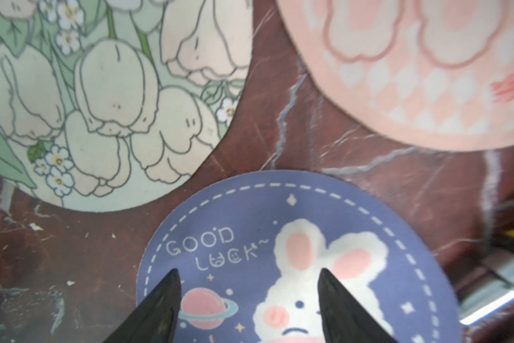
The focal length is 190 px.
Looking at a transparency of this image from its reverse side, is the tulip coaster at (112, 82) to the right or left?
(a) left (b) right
(b) right
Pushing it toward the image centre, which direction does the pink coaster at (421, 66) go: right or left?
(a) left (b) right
(a) left
